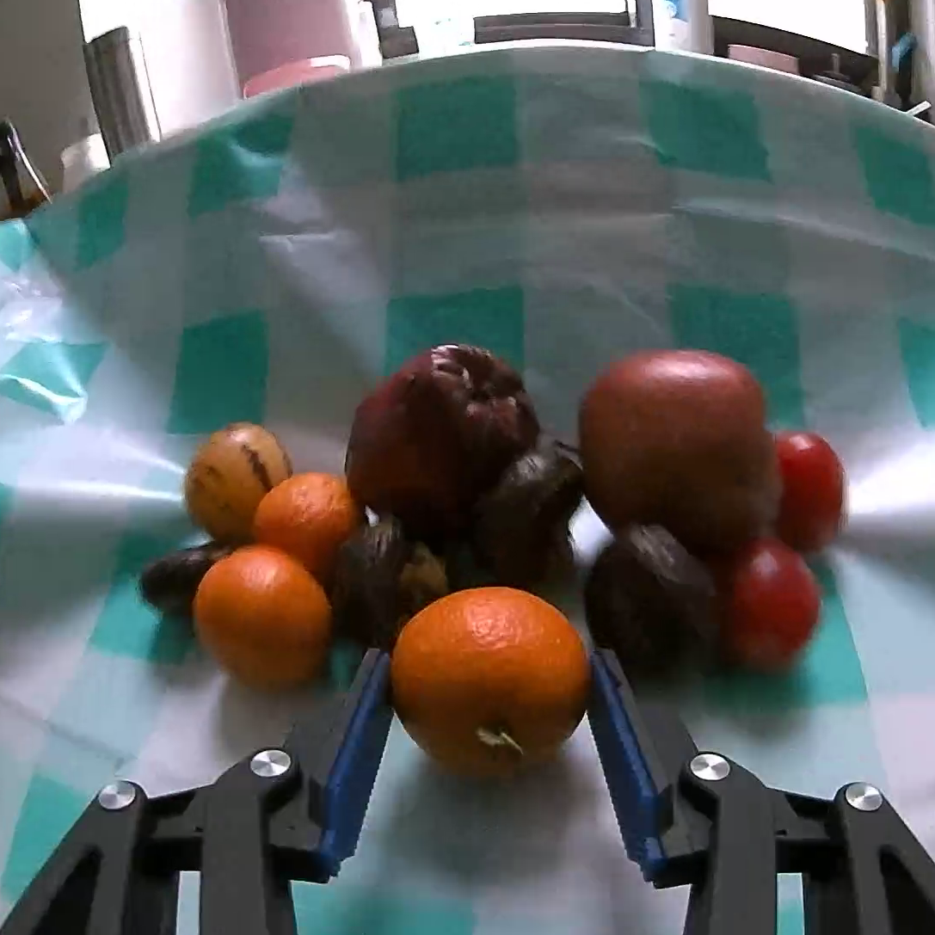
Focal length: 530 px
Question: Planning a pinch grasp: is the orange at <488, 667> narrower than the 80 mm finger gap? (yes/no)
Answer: Yes.

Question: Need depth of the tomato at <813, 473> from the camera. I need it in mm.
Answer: Approx. 153 mm.

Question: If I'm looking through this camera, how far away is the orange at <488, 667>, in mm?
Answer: Approx. 104 mm.

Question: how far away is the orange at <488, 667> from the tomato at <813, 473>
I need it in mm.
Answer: Approx. 129 mm.

